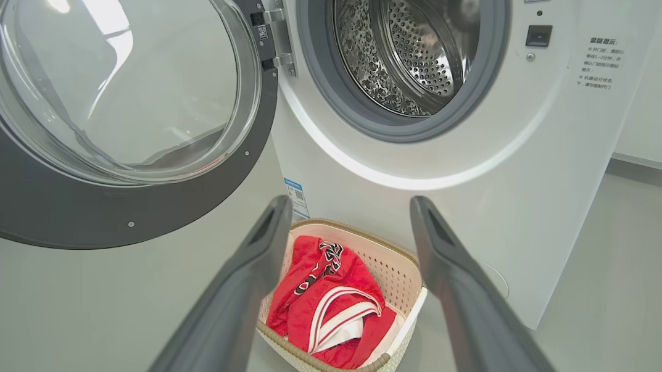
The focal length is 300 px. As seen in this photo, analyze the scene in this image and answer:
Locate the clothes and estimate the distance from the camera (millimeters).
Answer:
(327, 307), 529 millimeters

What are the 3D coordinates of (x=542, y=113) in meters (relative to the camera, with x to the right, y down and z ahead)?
(0.249, -0.085, 0.354)

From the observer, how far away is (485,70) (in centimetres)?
38.2

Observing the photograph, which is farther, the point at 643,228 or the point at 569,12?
the point at 643,228

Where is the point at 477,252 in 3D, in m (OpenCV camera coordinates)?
(0.248, 0.113, 0.505)

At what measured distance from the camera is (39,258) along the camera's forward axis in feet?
2.862

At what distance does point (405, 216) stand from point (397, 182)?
0.070m

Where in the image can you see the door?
[37,202]

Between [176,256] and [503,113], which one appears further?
[176,256]

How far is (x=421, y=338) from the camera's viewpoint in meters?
0.550

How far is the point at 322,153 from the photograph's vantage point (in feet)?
2.055

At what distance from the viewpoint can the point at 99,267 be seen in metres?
0.821

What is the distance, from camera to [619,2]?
266mm

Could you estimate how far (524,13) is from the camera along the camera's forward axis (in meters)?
0.333

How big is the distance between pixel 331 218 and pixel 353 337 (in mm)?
287

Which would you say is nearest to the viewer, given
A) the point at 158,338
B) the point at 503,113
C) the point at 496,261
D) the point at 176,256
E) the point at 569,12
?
the point at 569,12

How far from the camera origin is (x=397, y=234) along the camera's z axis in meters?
0.613

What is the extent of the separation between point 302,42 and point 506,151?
14.40 inches

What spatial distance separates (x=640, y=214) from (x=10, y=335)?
1.548 metres

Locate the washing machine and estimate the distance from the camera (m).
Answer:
(500, 172), 0.414 m
